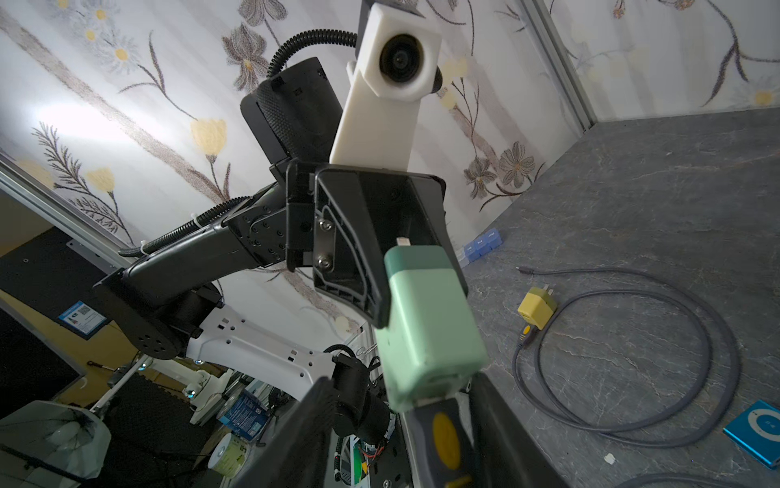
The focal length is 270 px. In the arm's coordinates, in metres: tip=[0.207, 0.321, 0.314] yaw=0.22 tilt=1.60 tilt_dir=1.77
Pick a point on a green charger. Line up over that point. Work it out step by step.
Green charger: pixel (429, 343)
Going straight down, the gripper lands at: (397, 393)
Offset right in the image ~ 0.024 m
Offset up in the image ~ -0.003 m
Image right, in the arm's axes = (cos(yaw), sin(yaw)) = (cos(0.22), sin(0.22)) = (0.976, 0.218)
Image up, in the arm's axes = (-sin(yaw), cos(yaw)) = (-0.218, 0.976)
Move = offset right * image right + offset up * image up = 0.024 * (0.976, 0.218) + (-0.003) * (-0.218, 0.976) = (0.024, 0.002) m
Target = tip + move = (0.207, 0.321) + (0.024, 0.002) = (0.231, 0.323) m
Distance to move = sqrt(0.024**2 + 0.002**2) = 0.024 m
Already lined up (within 0.02 m)? 0.024 >= 0.02, so no
